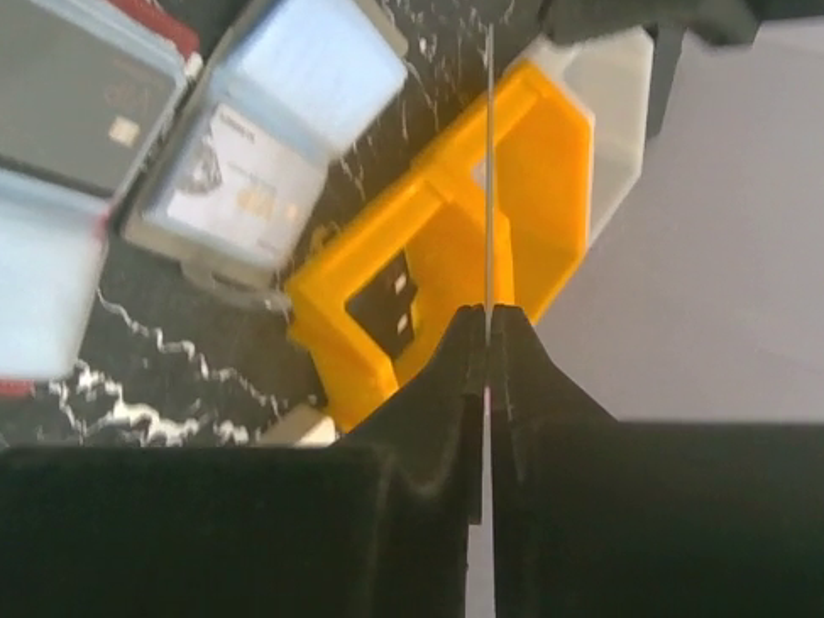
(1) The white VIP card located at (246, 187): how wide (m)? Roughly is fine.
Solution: ~0.05 m.
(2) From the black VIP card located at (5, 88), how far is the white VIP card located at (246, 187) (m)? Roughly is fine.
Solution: ~0.12 m.
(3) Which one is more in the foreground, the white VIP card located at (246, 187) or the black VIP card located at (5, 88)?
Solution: The black VIP card.
